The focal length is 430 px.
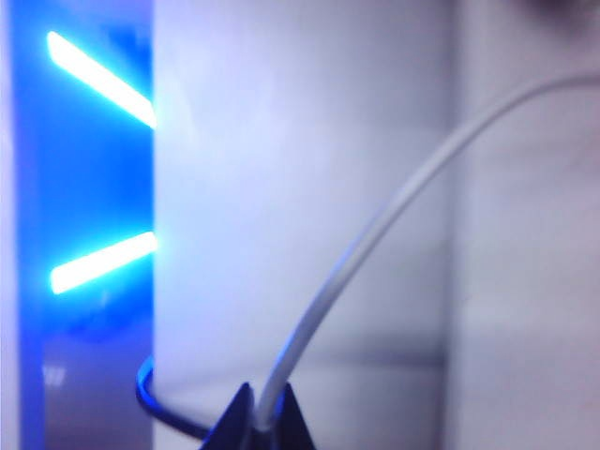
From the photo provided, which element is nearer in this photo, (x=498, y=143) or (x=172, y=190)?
(x=498, y=143)

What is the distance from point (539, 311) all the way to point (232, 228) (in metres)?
0.137

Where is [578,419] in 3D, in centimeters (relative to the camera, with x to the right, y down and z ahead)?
(10.1, 7.2, 15.7)

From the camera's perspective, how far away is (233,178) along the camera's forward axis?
21.0 cm

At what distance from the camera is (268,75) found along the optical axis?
20.3 centimetres

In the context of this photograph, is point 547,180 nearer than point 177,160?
Yes

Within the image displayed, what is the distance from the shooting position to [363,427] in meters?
0.219

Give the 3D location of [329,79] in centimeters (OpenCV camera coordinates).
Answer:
(1.1, -6.8, 20.1)

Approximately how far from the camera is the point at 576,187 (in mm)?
148

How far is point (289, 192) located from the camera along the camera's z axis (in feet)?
0.683

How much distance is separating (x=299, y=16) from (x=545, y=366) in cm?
17.9

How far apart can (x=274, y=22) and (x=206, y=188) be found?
0.085 metres

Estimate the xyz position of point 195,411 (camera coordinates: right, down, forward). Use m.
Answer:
(-0.057, 0.098, 0.223)

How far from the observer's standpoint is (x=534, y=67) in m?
0.144

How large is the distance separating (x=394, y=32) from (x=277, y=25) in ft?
0.179

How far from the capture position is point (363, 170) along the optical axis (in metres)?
0.204

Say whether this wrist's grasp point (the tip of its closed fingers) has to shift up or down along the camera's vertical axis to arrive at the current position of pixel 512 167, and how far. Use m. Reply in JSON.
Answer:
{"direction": "up", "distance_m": 0.057}

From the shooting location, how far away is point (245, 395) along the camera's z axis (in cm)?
9.1

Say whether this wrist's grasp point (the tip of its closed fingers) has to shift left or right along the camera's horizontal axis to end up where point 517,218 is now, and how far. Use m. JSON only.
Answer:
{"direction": "right", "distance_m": 0.084}

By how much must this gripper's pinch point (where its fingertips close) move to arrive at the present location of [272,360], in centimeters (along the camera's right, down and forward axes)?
(-0.8, 3.2, 12.1)

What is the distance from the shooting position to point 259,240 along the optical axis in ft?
0.697

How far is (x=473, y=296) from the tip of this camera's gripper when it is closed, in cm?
9.3

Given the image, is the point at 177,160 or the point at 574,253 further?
the point at 177,160

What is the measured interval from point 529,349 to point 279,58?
0.162m

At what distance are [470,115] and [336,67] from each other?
76 mm
